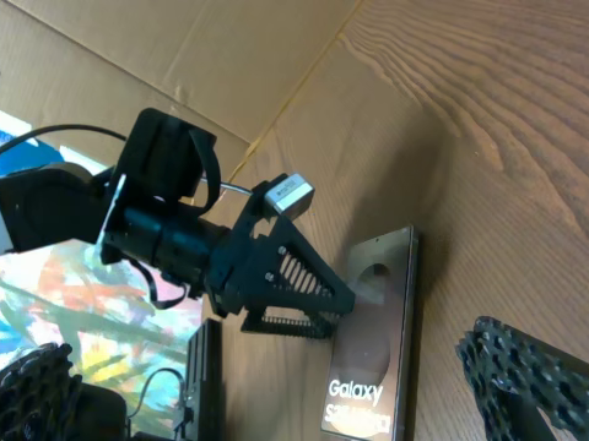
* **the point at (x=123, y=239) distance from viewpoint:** 30 cm
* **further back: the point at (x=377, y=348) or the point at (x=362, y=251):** The point at (x=362, y=251)
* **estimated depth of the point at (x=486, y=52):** 37 cm
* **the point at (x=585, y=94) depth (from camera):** 27 cm
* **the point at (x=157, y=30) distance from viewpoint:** 69 cm
